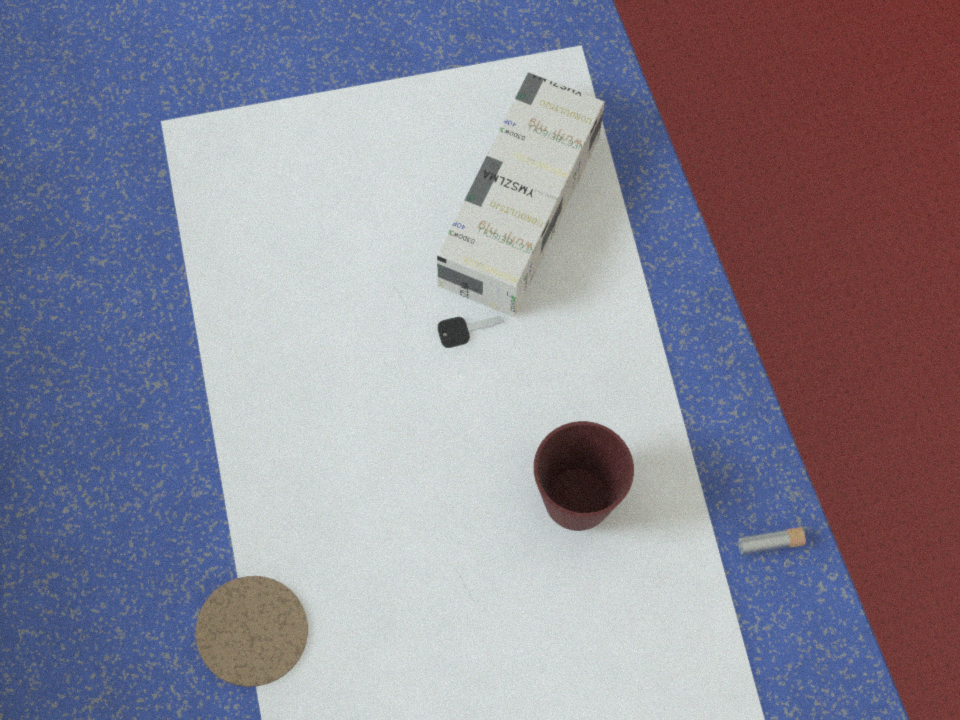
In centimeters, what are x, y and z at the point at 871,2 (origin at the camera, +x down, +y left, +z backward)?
(-48.4, -53.0, -241.9)

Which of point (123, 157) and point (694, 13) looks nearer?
point (123, 157)

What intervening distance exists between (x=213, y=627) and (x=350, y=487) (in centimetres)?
15.2

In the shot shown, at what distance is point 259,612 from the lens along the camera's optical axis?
1365 mm

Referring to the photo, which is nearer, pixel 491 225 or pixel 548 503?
pixel 548 503

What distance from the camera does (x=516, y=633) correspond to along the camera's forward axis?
1365 millimetres

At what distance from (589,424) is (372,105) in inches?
14.56

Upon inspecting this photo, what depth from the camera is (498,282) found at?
1412mm

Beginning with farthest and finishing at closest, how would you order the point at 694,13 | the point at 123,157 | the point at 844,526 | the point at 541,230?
the point at 694,13, the point at 844,526, the point at 123,157, the point at 541,230

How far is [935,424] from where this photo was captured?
2.195 metres

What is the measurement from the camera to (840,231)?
7.516 feet

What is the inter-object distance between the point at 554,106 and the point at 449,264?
0.163m

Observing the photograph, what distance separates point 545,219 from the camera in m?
1.427

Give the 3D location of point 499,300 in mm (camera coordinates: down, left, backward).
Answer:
(-48, -16, -1443)

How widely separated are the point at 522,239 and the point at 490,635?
1.025 feet

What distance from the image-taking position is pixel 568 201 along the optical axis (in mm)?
1498

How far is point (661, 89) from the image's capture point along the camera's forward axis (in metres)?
2.366
